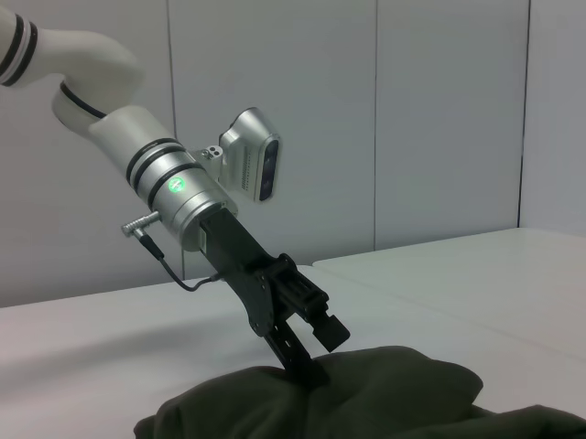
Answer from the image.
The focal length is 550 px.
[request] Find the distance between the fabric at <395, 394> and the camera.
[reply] about 38.3 cm
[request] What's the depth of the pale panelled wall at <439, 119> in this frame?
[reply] about 114.3 cm
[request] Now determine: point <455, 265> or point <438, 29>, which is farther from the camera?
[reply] point <438, 29>
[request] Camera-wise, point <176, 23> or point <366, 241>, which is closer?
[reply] point <176, 23>
